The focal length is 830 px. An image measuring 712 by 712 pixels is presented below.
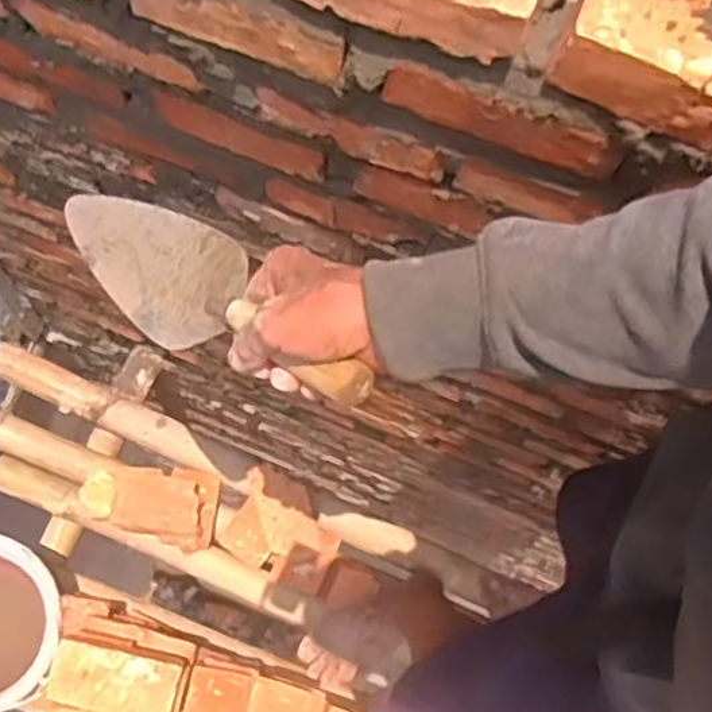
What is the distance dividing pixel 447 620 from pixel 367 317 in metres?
0.874

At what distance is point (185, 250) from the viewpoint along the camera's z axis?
0.647m

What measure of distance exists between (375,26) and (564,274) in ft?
0.637

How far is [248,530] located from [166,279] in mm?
678

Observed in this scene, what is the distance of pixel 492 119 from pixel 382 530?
854 mm

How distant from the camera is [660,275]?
0.427 meters

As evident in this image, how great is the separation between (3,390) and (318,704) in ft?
2.613

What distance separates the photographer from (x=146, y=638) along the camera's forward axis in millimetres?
1059

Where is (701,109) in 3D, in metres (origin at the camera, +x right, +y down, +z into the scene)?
(0.184, -0.129, 0.486)

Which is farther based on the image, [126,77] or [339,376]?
[126,77]

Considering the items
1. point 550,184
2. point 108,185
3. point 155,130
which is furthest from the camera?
point 108,185

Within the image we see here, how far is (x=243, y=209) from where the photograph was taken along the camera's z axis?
791 mm

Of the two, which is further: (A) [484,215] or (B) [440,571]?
(B) [440,571]

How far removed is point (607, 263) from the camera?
17.10 inches

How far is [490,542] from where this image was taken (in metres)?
1.680

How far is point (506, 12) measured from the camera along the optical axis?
1.587 feet

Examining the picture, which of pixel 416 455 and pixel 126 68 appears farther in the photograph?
pixel 416 455

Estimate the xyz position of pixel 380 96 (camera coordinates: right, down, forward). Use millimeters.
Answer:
(14, -165, 566)

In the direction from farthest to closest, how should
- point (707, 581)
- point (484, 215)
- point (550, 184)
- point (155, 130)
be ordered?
point (155, 130), point (484, 215), point (550, 184), point (707, 581)

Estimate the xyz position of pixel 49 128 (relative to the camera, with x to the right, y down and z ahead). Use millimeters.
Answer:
(-287, -210, 785)

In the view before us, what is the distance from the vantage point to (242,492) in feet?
4.192

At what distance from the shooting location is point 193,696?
1027mm

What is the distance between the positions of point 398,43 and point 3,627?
3.114 ft
